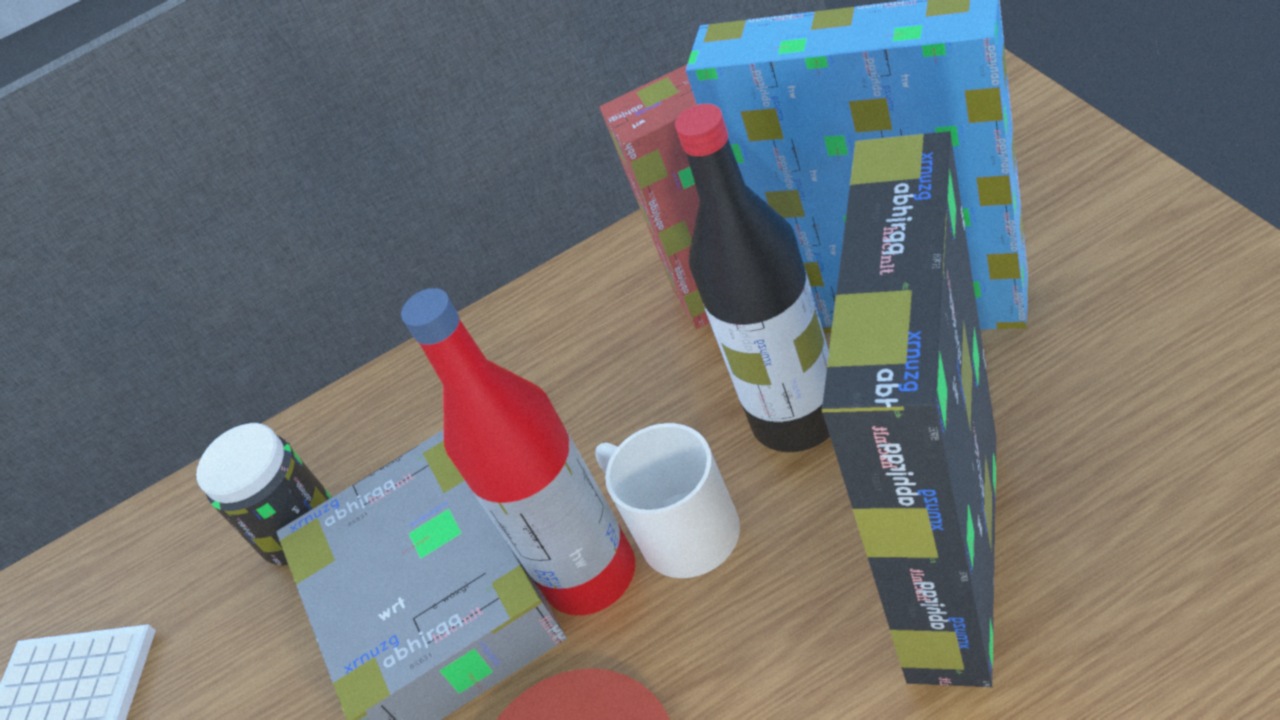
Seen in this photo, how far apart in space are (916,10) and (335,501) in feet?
1.884

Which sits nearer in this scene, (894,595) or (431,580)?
(894,595)

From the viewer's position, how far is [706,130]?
769 mm

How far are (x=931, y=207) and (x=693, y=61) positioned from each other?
25.3 cm

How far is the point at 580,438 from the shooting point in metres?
1.044

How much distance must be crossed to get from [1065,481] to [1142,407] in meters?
0.084

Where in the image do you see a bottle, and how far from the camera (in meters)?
[523, 466], 0.800 meters

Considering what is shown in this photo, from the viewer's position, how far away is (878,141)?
0.724 meters

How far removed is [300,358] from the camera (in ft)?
5.164

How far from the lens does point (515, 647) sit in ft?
2.942

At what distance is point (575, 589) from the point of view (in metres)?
0.902

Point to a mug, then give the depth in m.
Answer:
(662,482), 0.956 m

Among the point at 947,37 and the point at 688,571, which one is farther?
the point at 688,571

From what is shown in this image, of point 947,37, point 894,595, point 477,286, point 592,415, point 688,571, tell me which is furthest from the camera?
point 477,286

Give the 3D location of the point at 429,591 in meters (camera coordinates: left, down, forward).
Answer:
(0.154, 0.169, 0.911)

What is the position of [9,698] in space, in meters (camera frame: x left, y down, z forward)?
(0.515, 0.277, 1.021)

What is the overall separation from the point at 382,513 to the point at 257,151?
583 mm

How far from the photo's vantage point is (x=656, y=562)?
3.018 feet

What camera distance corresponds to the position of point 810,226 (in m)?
0.946
